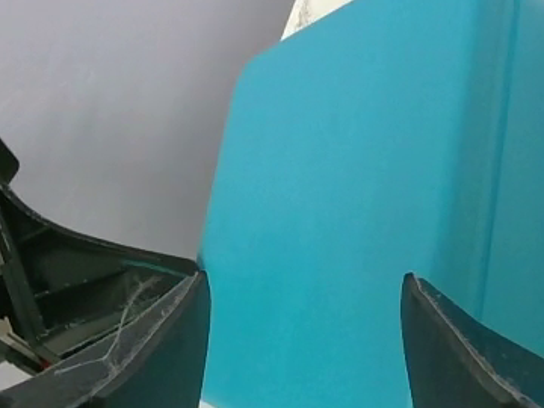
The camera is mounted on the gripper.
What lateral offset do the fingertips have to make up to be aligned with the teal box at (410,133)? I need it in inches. 1.4 to the right
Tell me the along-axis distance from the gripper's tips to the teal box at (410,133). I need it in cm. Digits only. 6.9
